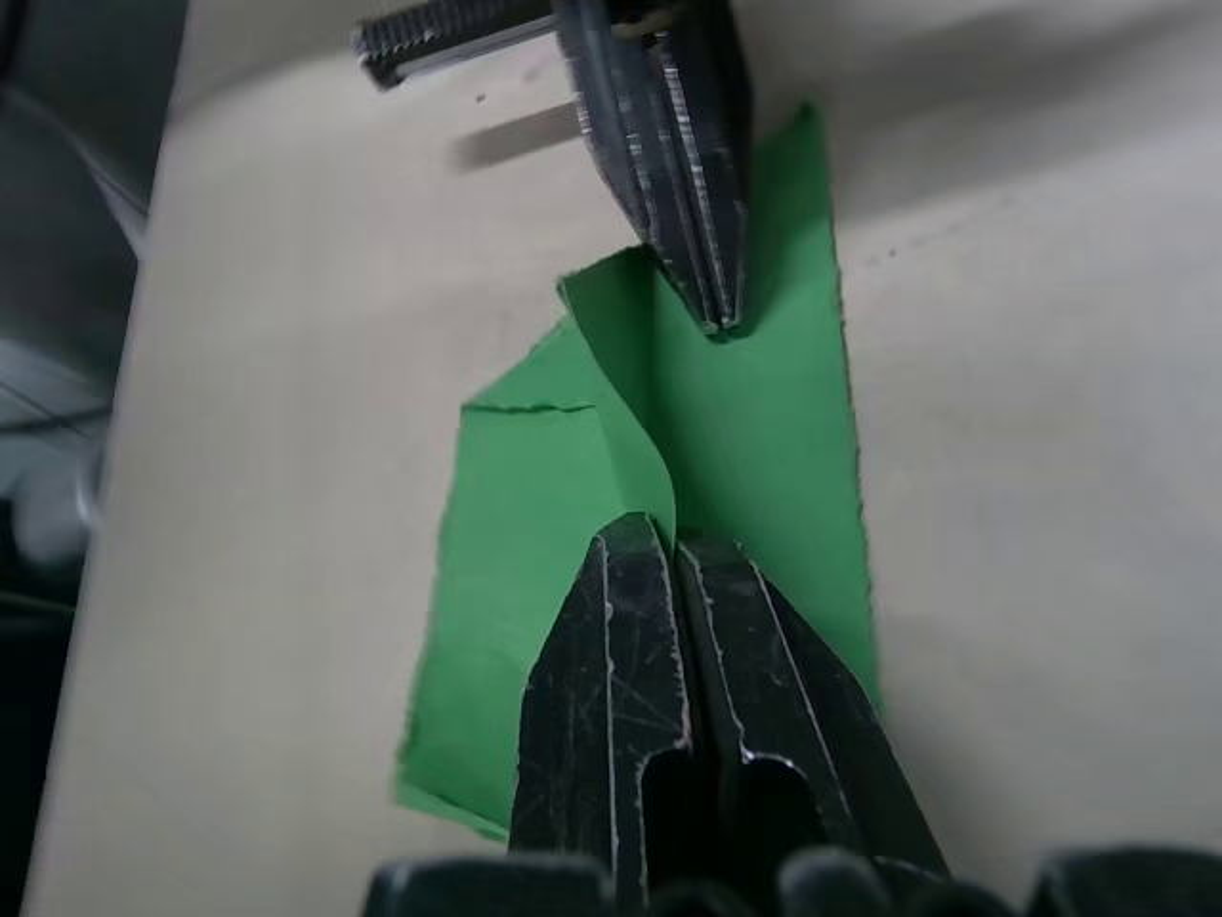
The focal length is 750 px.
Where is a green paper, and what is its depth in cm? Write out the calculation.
Location: (631, 411)
Opposite edges: (454, 490), (855, 456)
Size in the image = √((855 − 454)² + (490 − 456)²) = 402 px
Actual size ≈ 6.6 cm
Depth = focal length × actual size ÷ size in the image = 750 × 6.6 ÷ 402 = 12.3 cm
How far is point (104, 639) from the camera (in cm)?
13.3
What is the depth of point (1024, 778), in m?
0.09
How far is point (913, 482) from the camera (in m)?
0.11
